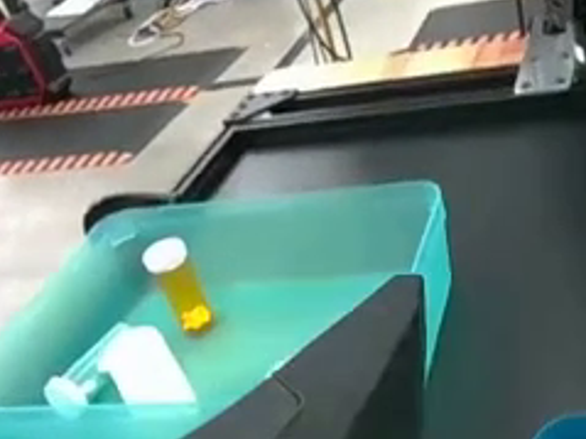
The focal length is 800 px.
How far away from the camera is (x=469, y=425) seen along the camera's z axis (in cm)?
41.6

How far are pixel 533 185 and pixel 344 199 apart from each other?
155 millimetres

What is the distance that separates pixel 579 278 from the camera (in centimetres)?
47.7

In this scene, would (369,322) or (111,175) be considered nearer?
(369,322)

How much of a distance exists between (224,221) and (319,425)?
0.51m

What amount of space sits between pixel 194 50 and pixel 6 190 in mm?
1105

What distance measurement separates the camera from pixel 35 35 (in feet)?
11.98

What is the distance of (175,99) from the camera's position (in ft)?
10.96

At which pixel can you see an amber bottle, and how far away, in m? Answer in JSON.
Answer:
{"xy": [180, 285], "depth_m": 0.546}

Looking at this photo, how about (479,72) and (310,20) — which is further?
(310,20)

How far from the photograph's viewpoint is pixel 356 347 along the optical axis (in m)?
0.08

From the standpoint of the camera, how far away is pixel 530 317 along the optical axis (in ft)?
1.52

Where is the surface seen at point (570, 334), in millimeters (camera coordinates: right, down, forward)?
(159, 67, 441)

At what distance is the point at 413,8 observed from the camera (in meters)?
3.27

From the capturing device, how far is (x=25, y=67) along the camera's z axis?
3.65 meters

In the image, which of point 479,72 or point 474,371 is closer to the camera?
point 474,371

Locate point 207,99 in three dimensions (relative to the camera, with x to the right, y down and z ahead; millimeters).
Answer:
(-323, -477, 3245)

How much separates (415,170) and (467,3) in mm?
2669
